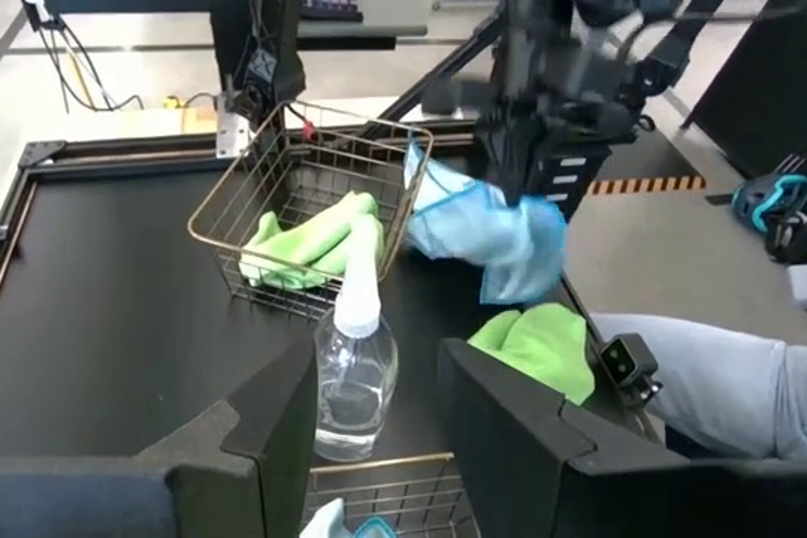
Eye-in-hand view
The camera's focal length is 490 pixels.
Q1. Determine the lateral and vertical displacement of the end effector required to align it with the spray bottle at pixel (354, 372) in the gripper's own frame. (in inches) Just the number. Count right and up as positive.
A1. 0.1, -5.7

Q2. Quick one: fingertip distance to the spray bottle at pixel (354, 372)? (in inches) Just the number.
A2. 10.7

